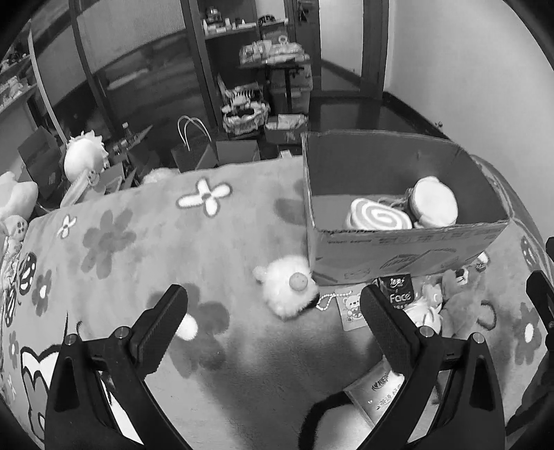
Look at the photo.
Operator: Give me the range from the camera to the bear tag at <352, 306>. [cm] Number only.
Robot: 21.2
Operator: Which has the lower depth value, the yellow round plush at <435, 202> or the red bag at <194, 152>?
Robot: yellow round plush
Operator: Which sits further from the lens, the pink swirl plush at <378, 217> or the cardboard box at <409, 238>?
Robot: pink swirl plush
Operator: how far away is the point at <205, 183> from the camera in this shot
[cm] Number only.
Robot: 36.1
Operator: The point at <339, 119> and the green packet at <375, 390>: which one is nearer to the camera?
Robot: green packet at <375, 390>
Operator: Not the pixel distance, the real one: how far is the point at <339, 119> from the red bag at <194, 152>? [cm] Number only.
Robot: 115.9
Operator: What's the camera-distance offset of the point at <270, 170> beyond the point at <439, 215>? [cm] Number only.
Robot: 14.4
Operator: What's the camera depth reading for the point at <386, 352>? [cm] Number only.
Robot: 7.2
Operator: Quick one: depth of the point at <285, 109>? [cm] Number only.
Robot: 121.3
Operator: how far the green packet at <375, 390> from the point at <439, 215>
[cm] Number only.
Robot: 21.8
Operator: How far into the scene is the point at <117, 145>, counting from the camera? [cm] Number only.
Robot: 85.7
